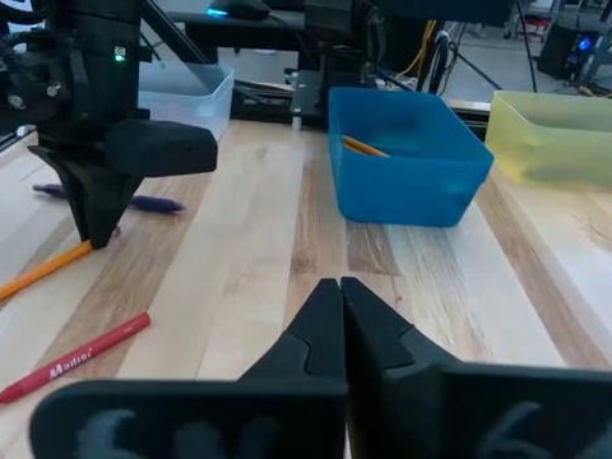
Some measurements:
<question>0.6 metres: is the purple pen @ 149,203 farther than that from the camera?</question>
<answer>no</answer>
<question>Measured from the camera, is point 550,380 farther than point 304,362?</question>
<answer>no</answer>
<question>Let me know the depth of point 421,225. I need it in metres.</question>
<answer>In camera coordinates, point 421,225 has a depth of 0.371 metres.</answer>
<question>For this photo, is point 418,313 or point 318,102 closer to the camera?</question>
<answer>For point 418,313 versus point 318,102, closer to the camera is point 418,313.</answer>
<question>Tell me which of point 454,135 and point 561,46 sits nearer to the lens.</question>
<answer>Between point 454,135 and point 561,46, the lens is nearest to point 454,135.</answer>
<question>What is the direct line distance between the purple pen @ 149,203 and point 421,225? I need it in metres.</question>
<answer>Point 421,225 lies at a distance from the purple pen @ 149,203 of about 0.239 metres.</answer>
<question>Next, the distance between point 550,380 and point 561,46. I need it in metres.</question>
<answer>The distance from point 550,380 to point 561,46 is 5.231 metres.</answer>
